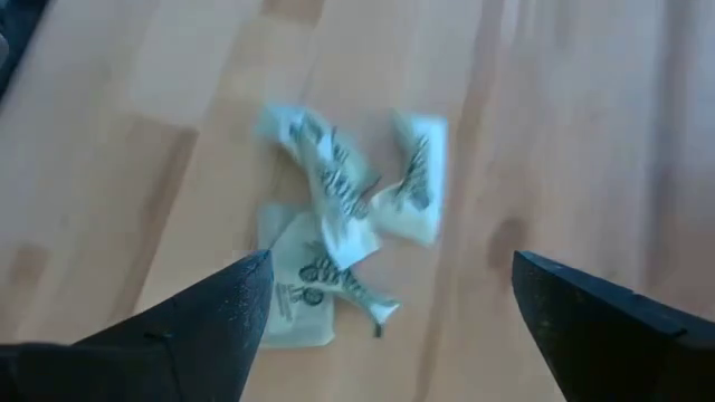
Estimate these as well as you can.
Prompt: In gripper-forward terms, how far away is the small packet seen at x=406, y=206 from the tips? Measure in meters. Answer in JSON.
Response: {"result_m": 0.061}

